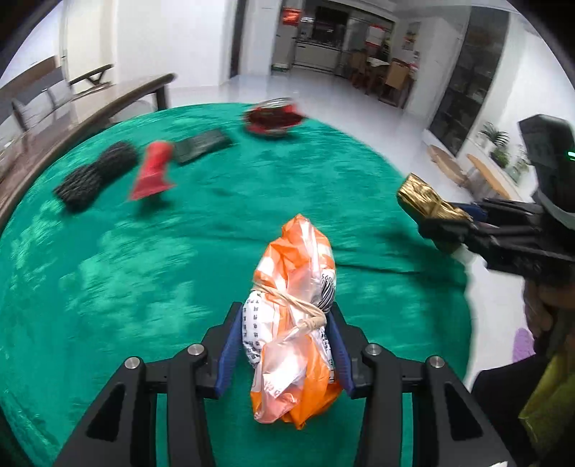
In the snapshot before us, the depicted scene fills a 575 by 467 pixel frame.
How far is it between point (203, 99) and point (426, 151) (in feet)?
7.38

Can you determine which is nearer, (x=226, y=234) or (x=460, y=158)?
(x=226, y=234)

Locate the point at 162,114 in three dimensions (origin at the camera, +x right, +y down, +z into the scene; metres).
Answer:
(-0.247, -0.273, 0.339)

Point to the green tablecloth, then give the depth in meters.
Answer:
(144, 259), 0.153 meters

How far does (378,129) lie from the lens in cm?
177.6

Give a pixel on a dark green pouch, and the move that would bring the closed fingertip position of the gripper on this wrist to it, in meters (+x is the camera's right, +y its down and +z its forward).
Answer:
[201, 144], offset (-0.104, -0.168, 0.115)

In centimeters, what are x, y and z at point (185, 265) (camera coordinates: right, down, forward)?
(-7.4, 1.3, 15.5)

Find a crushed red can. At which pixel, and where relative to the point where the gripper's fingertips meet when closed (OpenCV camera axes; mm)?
(275, 117), offset (-11, -220, 140)

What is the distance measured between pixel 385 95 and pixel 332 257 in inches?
168.82

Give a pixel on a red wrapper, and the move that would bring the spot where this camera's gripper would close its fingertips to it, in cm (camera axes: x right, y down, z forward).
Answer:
(153, 174), offset (-12.0, -10.3, 4.0)

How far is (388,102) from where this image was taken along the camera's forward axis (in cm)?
287.6

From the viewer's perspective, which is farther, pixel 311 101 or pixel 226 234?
pixel 311 101

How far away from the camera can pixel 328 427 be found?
10.2cm

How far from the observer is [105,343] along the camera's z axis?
0.355ft

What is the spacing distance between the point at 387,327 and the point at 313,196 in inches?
5.67

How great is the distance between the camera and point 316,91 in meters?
2.33

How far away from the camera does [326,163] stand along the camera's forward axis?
268 millimetres

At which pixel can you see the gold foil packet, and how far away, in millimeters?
[428, 201], 146 millimeters

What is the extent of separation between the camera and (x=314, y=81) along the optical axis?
2.84 metres

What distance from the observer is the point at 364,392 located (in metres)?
0.06

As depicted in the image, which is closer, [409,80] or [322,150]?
[322,150]

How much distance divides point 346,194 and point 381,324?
0.474 feet
